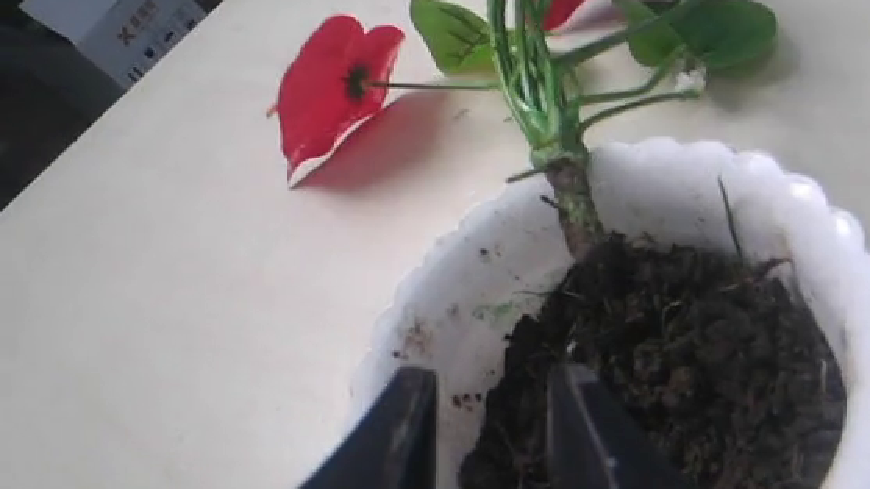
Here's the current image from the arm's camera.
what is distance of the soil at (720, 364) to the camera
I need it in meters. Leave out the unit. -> 0.169
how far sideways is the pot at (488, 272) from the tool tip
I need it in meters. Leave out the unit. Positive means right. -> -0.001
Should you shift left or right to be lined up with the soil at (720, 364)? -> right
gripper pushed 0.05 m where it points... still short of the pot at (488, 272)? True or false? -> true
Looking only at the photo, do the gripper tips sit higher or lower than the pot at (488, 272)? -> lower
